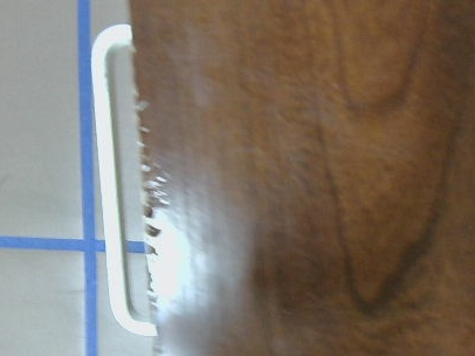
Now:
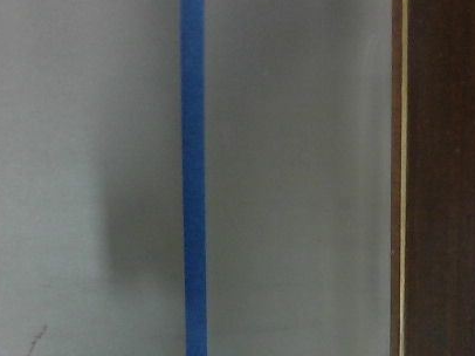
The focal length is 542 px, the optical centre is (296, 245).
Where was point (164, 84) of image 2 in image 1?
[71, 43]
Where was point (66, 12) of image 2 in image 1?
[22, 7]
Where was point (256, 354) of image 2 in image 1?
[125, 203]
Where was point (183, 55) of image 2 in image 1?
[81, 27]
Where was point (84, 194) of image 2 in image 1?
[30, 103]
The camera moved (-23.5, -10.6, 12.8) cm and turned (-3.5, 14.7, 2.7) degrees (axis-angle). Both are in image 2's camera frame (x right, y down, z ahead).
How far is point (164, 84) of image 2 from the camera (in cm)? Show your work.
Same point in image 1: (71, 43)
Lens distortion: small
With the camera's turn undone = (71, 43) rotated by (3.5, -14.7, -2.7) degrees = (-139, -17)
Shift in x = -139 - 164 = -303 px
Pixels from centre = -139 - 296 = -435 px
Depth = (focal length * move right - pixels from centre * move ahead) / shift = (542 * (-23.5) - (-435) * 12.8) / (-303) = (-12737 - (-5568)) / (-303) = -7169 / (-303) = 23.7 cm
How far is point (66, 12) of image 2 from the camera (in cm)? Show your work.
Same point in image 1: (22, 7)
Lens distortion: small
With the camera's turn undone = (22, 7) rotated by (3.5, -14.7, -2.7) degrees = (-214, -66)
Shift in x = -214 - 66 = -280 px
Pixels from centre = -214 - 296 = -510 px
Depth = (focal length * move right - pixels from centre * move ahead) / shift = (542 * (-23.5) - (-510) * 12.8) / (-280) = (-12737 - (-6528)) / (-280) = -6209 / (-280) = 22.2 cm
